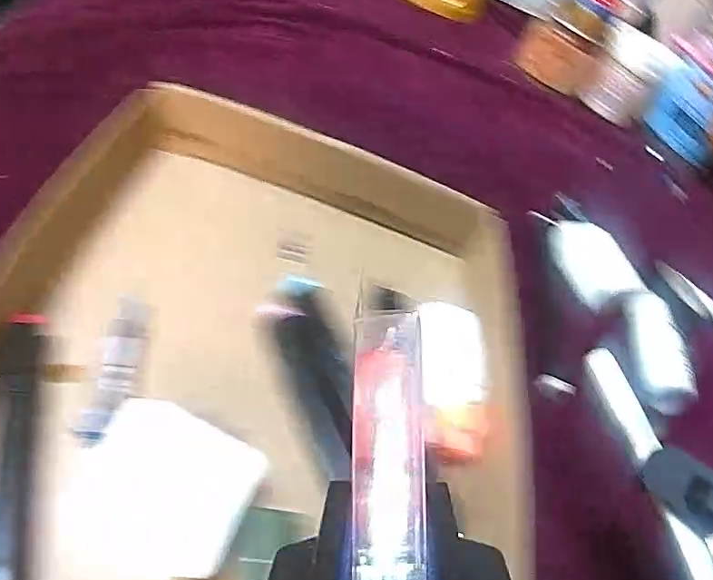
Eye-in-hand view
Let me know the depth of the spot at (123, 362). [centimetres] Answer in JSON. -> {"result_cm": 20.3}
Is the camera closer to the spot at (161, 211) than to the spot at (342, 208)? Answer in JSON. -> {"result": true}
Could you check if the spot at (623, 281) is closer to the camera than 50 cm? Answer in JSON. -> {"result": true}
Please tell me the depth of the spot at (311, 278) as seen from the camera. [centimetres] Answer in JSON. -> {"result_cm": 26.9}
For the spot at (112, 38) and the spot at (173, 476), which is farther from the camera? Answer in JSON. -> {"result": "spot at (112, 38)"}
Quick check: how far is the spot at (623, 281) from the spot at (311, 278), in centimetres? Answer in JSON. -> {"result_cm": 20.9}
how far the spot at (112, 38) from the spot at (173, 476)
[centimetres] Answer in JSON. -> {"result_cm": 32.3}
